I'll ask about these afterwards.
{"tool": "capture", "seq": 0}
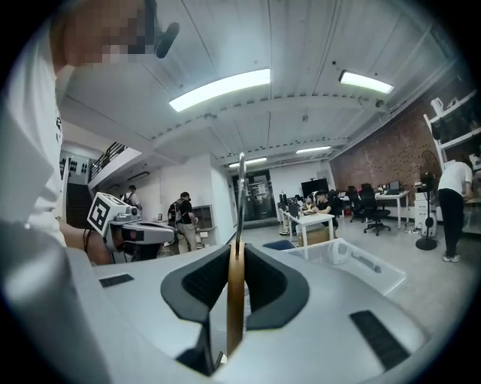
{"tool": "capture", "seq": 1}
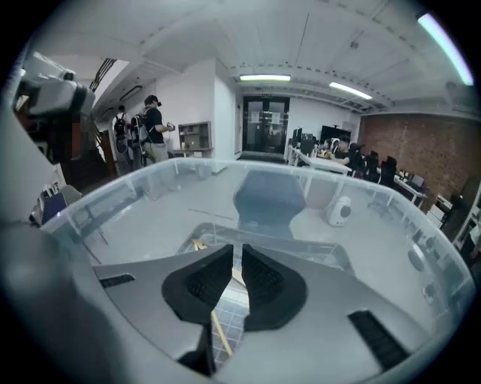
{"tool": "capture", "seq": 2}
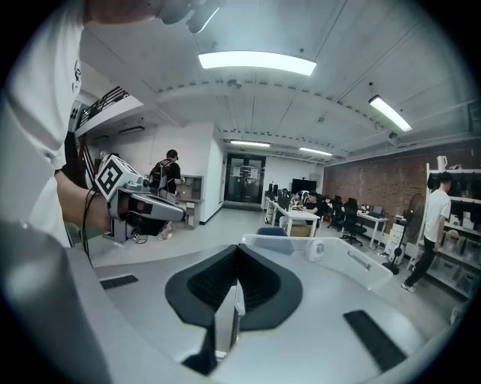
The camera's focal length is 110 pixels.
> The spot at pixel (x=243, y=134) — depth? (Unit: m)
3.48 m
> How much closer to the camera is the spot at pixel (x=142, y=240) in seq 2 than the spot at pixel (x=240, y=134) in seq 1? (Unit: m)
2.80 m
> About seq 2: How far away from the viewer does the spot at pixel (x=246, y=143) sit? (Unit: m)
3.22 m
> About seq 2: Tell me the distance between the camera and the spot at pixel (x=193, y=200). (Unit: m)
2.56 m
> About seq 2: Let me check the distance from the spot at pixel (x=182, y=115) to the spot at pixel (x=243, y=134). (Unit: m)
1.89 m
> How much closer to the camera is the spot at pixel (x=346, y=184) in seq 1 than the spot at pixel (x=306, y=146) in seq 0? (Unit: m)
3.21 m
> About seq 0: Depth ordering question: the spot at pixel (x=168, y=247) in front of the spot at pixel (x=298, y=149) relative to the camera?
Yes
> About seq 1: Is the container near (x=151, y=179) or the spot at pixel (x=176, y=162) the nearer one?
The container near (x=151, y=179)
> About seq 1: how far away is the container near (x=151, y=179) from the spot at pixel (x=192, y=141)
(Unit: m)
2.75 m
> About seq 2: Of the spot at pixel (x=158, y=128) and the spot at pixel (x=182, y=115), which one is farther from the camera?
The spot at pixel (x=158, y=128)
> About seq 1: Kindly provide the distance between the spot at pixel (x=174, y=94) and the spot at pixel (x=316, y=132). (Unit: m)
4.79 m
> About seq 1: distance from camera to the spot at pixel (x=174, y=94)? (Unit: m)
2.10 m
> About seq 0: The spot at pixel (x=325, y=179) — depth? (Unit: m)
4.40 m
